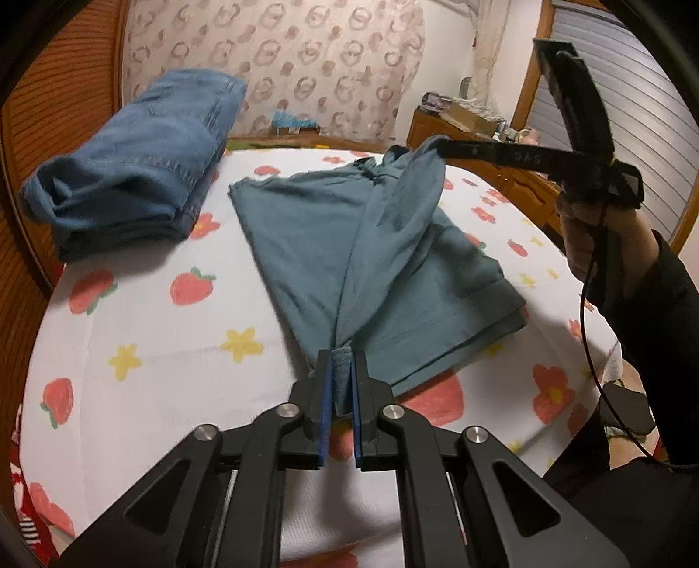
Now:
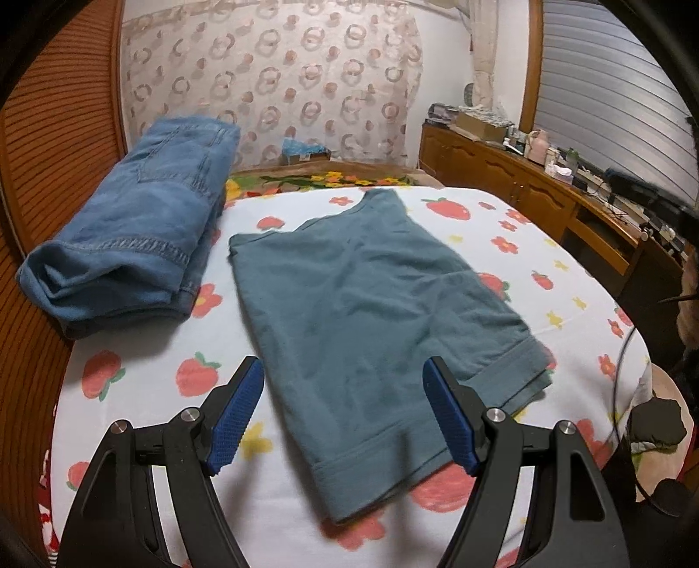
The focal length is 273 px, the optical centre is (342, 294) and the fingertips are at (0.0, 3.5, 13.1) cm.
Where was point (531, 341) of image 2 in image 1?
[507, 285]
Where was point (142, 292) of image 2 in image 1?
[150, 204]
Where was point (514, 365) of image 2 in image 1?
[492, 300]
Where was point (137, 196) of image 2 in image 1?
[151, 127]
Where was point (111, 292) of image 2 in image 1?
[118, 204]
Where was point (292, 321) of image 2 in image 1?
[290, 245]
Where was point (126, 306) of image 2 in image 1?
[130, 220]
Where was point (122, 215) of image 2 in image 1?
[135, 140]
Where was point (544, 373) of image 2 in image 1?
[520, 311]
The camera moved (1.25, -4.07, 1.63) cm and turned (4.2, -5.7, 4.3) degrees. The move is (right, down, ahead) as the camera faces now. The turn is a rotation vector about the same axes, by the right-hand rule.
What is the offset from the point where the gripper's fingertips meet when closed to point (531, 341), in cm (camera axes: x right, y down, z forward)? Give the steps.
Match in image 1: (507, 285)
Lens distortion: too large to triangulate
Depth ~ 16.4 cm
Right of the camera ~ 14.0 cm
Down from the camera ~ 3.5 cm
Offset = (right, down, depth) - fingertips = (14.0, 3.5, 16.4) - (0.0, 3.5, 13.1) = (14.0, 0.0, 3.3) cm
Between the fingers? no
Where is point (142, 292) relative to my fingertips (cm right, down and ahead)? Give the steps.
Match in image 1: (150, 204)
Lens distortion: too large to triangulate
Depth ~ 14.9 cm
Right of the camera ~ -13.6 cm
Down from the camera ~ -0.1 cm
Offset = (right, down, depth) - fingertips = (-13.6, -0.1, 14.9) - (0.0, 3.5, 13.1) = (-13.6, -3.6, 1.8) cm
Between the fingers? no
